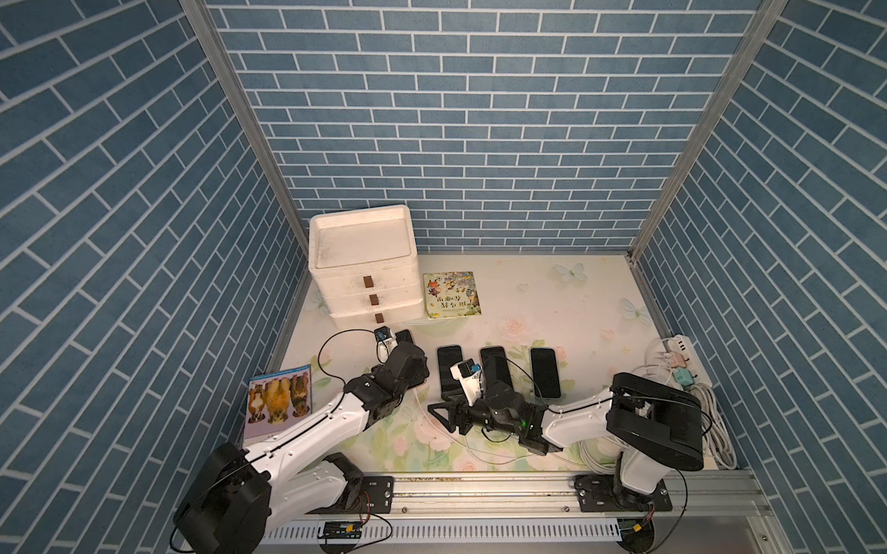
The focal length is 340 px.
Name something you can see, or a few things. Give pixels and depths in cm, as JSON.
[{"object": "green picture book", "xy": [452, 294], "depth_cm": 111.4}]
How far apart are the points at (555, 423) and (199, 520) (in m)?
0.53
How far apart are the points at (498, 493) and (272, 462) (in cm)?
52.3
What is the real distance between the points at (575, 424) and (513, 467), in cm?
31.5
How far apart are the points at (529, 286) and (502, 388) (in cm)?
54.1
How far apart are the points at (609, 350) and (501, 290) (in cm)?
37.0
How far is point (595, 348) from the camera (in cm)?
99.4
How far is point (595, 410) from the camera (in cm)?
52.9
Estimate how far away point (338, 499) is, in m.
0.63
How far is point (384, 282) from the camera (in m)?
0.91
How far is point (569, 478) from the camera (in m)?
0.81
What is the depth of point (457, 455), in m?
0.81
